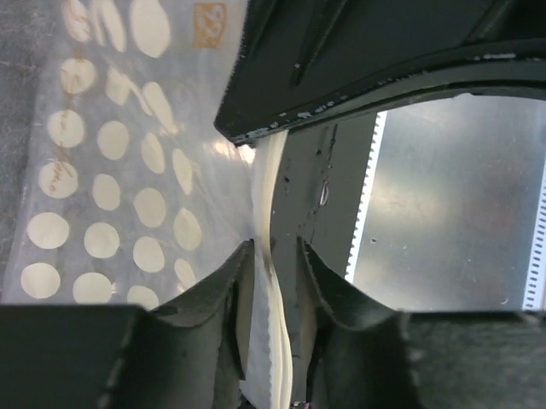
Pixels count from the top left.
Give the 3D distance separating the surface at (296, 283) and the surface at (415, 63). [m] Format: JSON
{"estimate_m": 0.317}
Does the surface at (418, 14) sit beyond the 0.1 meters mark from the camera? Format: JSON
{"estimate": false}
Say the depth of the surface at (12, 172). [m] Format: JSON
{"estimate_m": 0.267}
